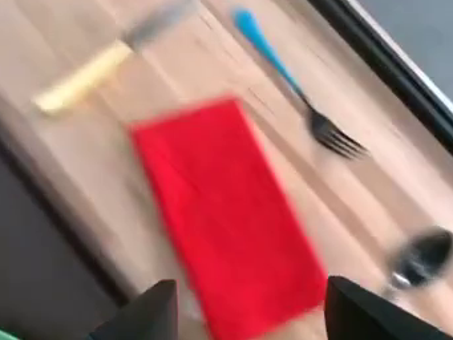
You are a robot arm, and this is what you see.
Quick check: fingertips to the spoon at column 420, row 262, along the approach axis, how far? 10.5 inches
How far does the hand need to go straight ahead to be even with the napkin at column 258, row 279? 10.0 inches
Please say distance from gripper finger tip until the fork at column 328, row 134. 14.3 inches
